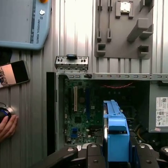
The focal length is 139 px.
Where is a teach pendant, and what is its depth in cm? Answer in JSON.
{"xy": [17, 21], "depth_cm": 45.8}
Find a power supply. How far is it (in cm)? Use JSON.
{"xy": [163, 112], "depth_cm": 36.0}
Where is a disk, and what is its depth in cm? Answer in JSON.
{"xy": [115, 134], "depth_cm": 13.2}
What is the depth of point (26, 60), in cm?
49.3
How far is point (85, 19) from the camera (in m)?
0.497
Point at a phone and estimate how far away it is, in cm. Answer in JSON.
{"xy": [8, 75], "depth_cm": 48.2}
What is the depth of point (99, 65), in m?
0.505
